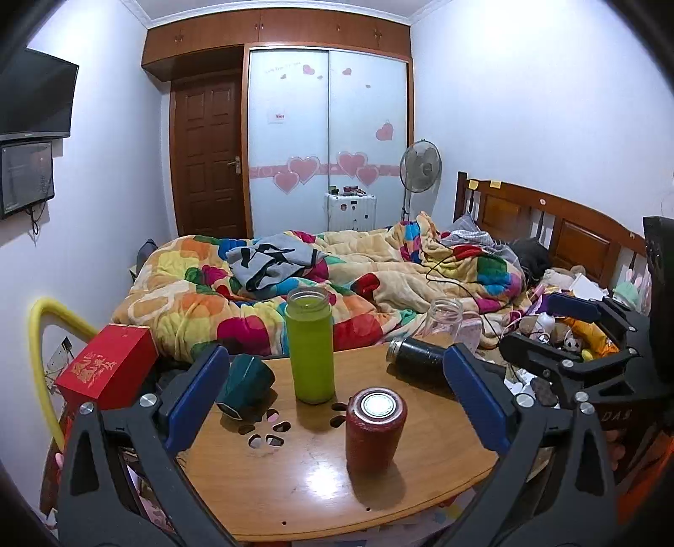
Could you estimate how far point (x=188, y=203) is from the camera (cm)? Just the number.

244.2

Could you estimate how far point (x=522, y=149) is from the camera (cm)? Just the number.

108.1

Could you estimate how far point (x=183, y=242) is from the camera (cm)? Just the number.

101.9

Could you estimate how far point (x=397, y=343) is from the camera (cm)? Just the number.

42.5

Could you estimate how far point (x=542, y=264) is from the camera (cm)? Just the number.

90.8

Could you estimate how far point (x=323, y=163) is from the camera (cm)? Just the number.

212.2

Point (x=397, y=343) to point (x=542, y=264), how far (cm)? Just the number.

97.3

